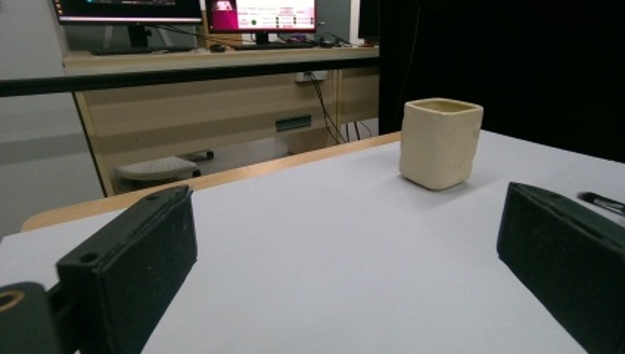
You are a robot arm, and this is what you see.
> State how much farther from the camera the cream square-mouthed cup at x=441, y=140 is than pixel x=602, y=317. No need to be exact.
34 cm
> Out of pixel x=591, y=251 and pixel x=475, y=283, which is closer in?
pixel x=591, y=251
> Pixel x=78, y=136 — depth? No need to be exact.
119 cm
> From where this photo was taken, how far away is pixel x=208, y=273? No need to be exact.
29 cm
